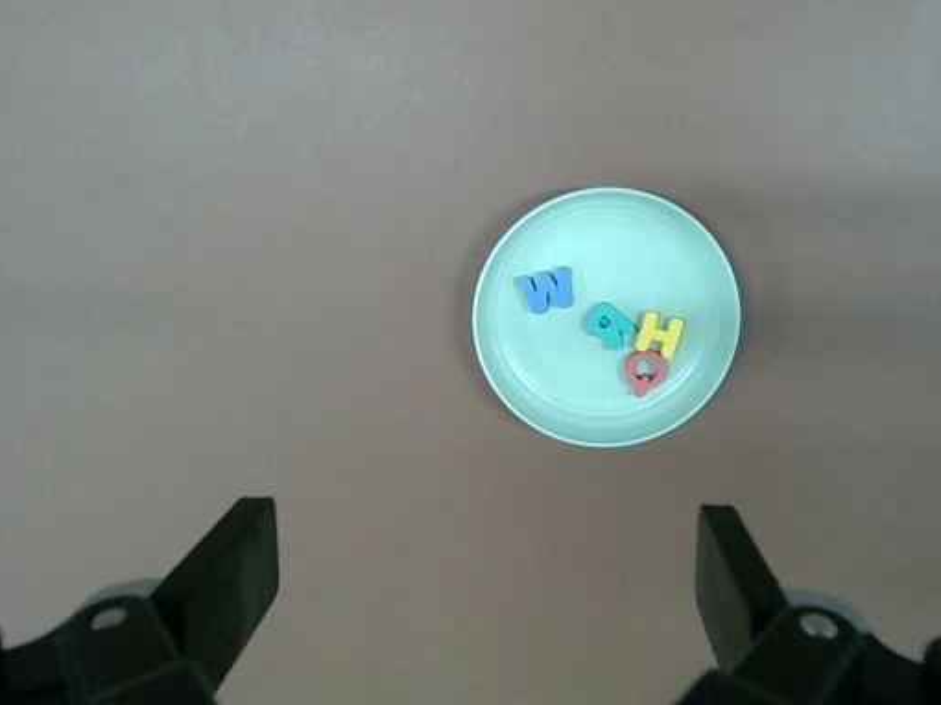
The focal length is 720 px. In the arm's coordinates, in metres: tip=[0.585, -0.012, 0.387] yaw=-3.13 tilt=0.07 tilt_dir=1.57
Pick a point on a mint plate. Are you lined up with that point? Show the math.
Mint plate: pixel (528, 375)
Spot straight below the gripper: (520, 272)
Offset right in the picture ≈ 0.004 m
Offset up in the picture ≈ -0.082 m
Picture right, in the arm's axes = (cos(yaw), sin(yaw)) = (cos(-3.13), sin(-3.13)) = (-1.000, -0.012)
Picture up, in the arm's axes = (-sin(yaw), cos(yaw)) = (0.012, -1.000)
Move = offset right × picture right + offset up × picture up = 0.004 × (-1.000, -0.012) + (-0.082) × (0.012, -1.000) = (-0.005, 0.082) m
Goal = tip + move = (0.585, -0.012) + (-0.005, 0.082) = (0.580, 0.070) m
Distance to move = √((-0.005)² + 0.082²) = 0.082 m
Lined up (within 0.02 m)? 0.082 ≥ 0.02, so no
